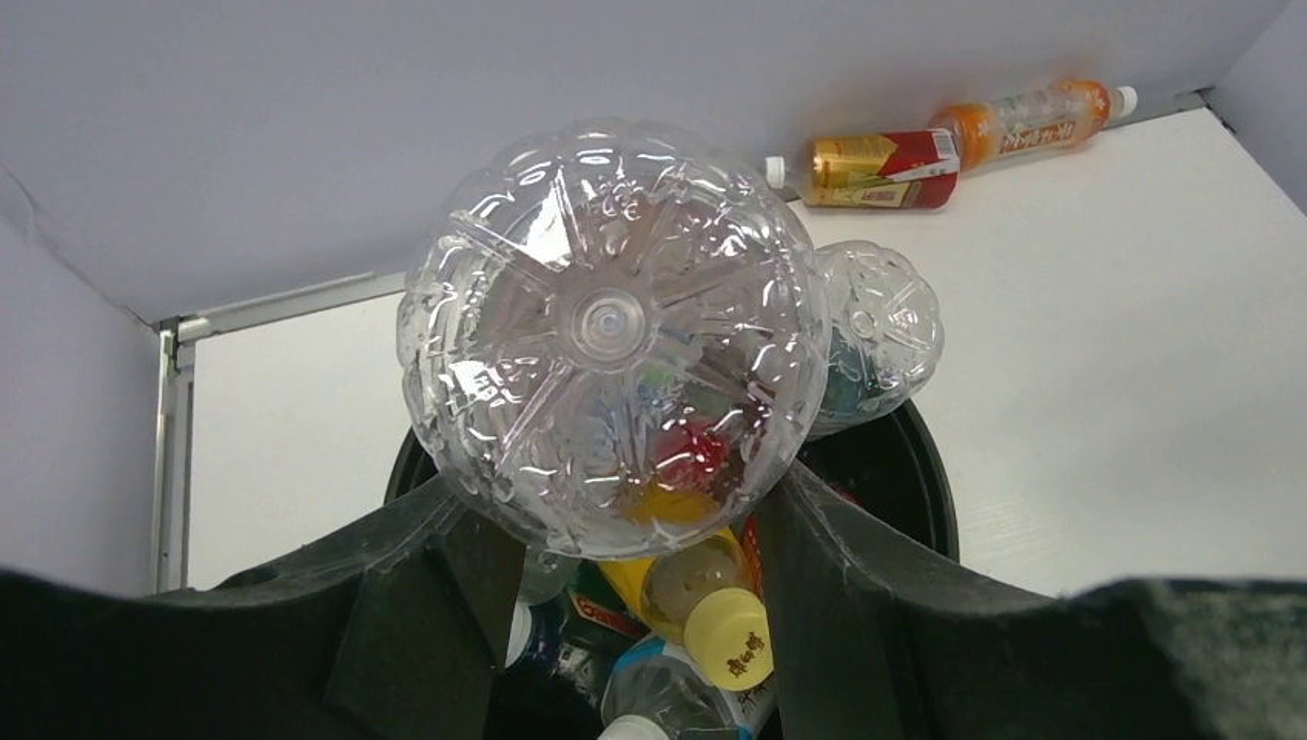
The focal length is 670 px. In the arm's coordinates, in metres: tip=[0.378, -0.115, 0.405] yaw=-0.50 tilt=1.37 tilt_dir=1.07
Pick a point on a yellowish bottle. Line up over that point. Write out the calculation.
Yellowish bottle: pixel (683, 589)
Where the gripper would land: (641, 451)
Offset right in the picture ≈ 0.011 m
Offset up in the picture ≈ -0.010 m
Picture right, in the arm's axes = (cos(yaw), sin(yaw)) = (cos(-0.50), sin(-0.50)) = (0.878, -0.479)
Picture up, in the arm's axes = (-sin(yaw), cos(yaw)) = (0.479, 0.878)
Move = offset right · picture right + offset up · picture up = 0.011 · (0.878, -0.479) + (-0.010) · (0.479, 0.878) = (0.005, -0.014) m
New position = tip + move = (0.378, -0.115) + (0.005, -0.014) = (0.383, -0.129) m
Length of the move = √(0.005² + (-0.014)²) = 0.015 m
Already lined up (within 0.02 m)? 0.015 < 0.02, so yes
